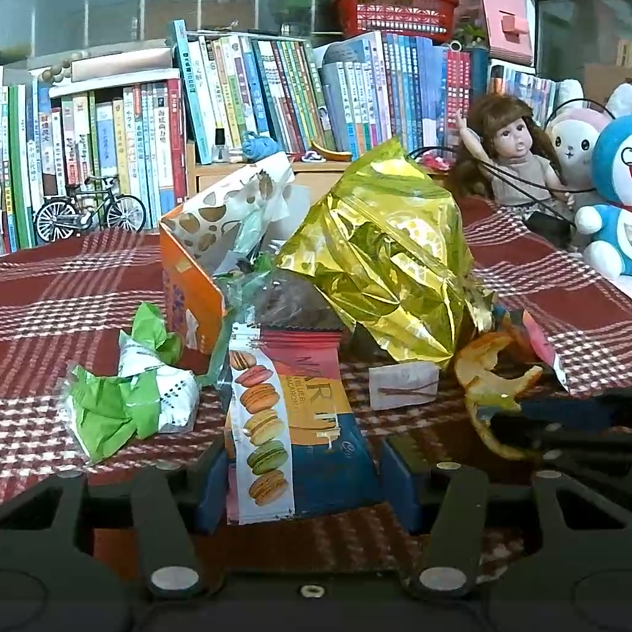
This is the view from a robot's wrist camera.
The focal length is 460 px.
1. Using the wrist camera's axes, express the position of the toy bicycle at (64, 216) relative to the gold foil bag at (383, 249) as left/right, up/down and forward/back distances.
Left by 422 millimeters, up by 125 millimeters, forward by 313 millimeters.
2. Moving the toy bicycle toward the red crate at (367, 9): is that a move to the left or to the right in this view?
Right.
3. If the gripper fingers can only open to 69 millimeters, is the gold foil bag at (383, 249) too wide to fit between them? Write 1 for yes and 0 for no.
1
4. Assuming the red crate at (367, 9) stays put, should the toy bicycle be carried down or up in the picture to reach it?
Up.
